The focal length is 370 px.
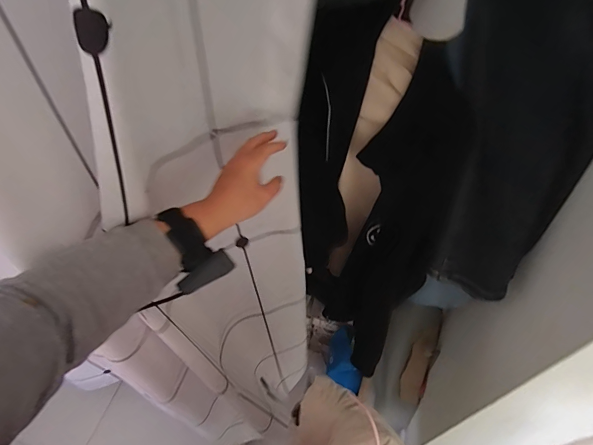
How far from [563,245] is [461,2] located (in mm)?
414

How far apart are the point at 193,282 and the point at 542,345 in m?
0.500

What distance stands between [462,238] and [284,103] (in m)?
0.366

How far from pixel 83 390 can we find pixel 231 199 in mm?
1212

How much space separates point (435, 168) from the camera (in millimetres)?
596

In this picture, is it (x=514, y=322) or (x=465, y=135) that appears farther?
(x=514, y=322)

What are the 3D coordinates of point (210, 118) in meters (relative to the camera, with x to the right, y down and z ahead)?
(-0.115, -0.139, 0.499)

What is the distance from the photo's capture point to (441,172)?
592mm

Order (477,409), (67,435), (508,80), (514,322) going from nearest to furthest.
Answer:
1. (508,80)
2. (514,322)
3. (477,409)
4. (67,435)

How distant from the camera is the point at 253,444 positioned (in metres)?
1.181

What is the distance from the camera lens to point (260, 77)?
48.5cm

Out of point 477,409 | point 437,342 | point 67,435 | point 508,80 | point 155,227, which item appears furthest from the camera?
point 67,435

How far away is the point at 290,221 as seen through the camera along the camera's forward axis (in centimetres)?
67.7

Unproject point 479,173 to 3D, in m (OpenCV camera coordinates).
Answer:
(0.282, -0.075, 0.570)

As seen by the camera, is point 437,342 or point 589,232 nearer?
point 589,232

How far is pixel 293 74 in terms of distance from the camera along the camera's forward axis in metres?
0.488

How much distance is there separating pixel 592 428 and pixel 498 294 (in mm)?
267

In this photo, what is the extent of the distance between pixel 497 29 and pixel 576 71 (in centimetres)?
11.4

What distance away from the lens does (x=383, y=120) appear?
0.617 m

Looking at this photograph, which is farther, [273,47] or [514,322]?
[514,322]

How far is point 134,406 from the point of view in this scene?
1.334m

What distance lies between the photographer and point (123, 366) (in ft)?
4.008

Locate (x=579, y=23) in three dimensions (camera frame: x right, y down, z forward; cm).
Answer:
(34.2, -24.0, 45.1)
